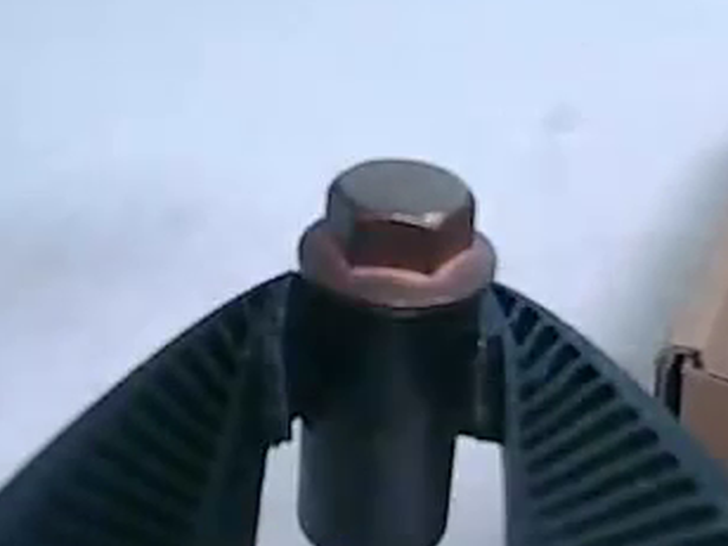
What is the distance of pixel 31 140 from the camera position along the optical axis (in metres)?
0.329

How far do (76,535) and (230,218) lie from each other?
7.65 inches

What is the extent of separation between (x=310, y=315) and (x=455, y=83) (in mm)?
223

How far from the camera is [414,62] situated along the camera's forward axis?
0.345m

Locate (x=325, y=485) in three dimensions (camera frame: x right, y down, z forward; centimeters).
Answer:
(-0.4, 2.5, 12.8)

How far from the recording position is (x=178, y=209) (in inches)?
11.38

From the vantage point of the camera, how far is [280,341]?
0.122 metres

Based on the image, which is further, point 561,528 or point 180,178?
point 180,178

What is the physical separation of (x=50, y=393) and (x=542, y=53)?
0.621ft

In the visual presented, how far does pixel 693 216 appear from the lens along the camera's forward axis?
0.259 meters

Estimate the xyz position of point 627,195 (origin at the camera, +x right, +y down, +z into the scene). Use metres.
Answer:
(0.068, -0.020, 0.270)

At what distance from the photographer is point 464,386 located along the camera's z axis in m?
0.122

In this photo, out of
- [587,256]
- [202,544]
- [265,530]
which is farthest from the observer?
[587,256]

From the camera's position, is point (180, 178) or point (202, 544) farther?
point (180, 178)

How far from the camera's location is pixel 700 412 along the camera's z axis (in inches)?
6.43

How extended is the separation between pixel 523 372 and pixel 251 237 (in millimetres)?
169

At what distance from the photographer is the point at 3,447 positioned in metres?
0.225

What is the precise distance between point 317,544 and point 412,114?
20.2 cm

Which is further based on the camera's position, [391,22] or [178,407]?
[391,22]

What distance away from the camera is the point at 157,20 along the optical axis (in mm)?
398

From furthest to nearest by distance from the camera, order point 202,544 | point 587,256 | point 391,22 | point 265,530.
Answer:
1. point 391,22
2. point 587,256
3. point 265,530
4. point 202,544

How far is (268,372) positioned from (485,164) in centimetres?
18.2

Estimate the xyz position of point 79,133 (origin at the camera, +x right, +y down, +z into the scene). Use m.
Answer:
(-0.088, -0.043, 0.330)
